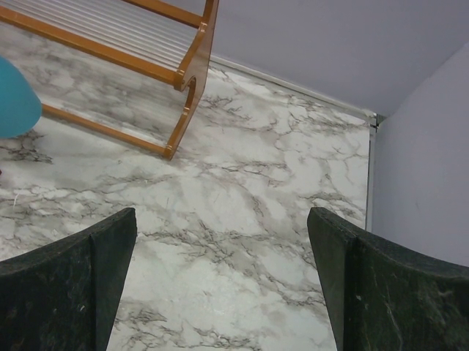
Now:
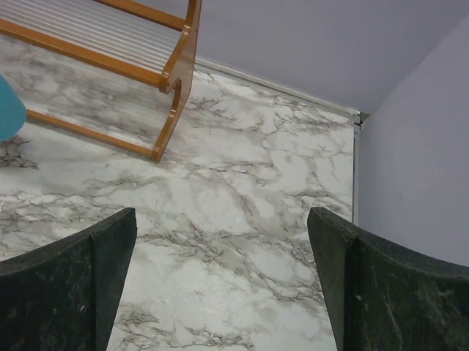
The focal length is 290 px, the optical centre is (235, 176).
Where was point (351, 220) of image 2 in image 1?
[364, 225]
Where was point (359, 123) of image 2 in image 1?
[375, 126]
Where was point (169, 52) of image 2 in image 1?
[185, 49]
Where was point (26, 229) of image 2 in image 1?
[38, 223]
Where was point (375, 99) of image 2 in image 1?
[393, 101]
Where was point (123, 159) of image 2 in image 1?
[135, 155]
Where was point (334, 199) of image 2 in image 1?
[347, 203]
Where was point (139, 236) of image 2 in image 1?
[149, 234]
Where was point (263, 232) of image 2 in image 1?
[274, 234]
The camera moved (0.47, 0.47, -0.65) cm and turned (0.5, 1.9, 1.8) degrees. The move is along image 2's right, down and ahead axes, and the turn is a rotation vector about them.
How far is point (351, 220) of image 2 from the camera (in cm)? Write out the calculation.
Match in image 1: (364, 225)
Lens distortion: small
With the camera's turn undone = (364, 225) rotated by (-0.5, -1.9, -1.8) degrees = (354, 223)
Parallax in x = 354 - 351 = 3 px, too small to triangulate
Depth ≈ 55.0 cm
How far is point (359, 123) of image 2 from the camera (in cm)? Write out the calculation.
Match in image 1: (375, 126)
Lens distortion: small
With the camera's turn undone = (375, 126) rotated by (-0.5, -1.9, -1.8) degrees = (362, 125)
Parallax in x = 362 - 359 = 3 px, too small to triangulate
Depth ≈ 69.3 cm
